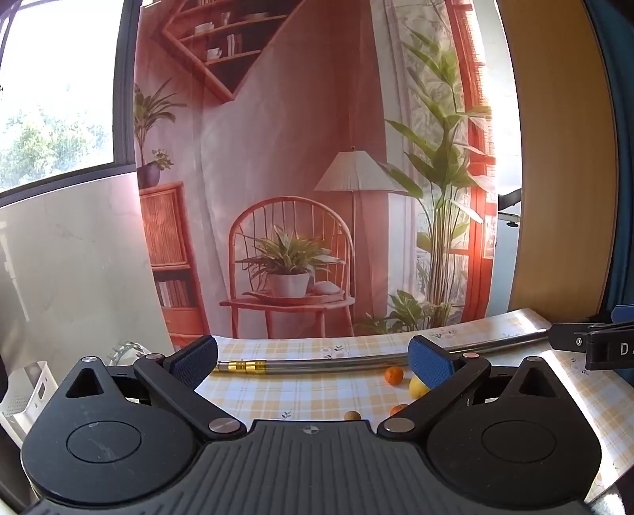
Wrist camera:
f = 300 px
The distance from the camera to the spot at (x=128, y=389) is 8.1 cm.
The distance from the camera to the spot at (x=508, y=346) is 54.3 cm.
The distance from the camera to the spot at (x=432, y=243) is 89.6 cm.
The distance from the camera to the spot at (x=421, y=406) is 6.6 cm.
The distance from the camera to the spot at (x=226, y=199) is 89.9 cm.
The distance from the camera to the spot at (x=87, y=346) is 101.8 cm.
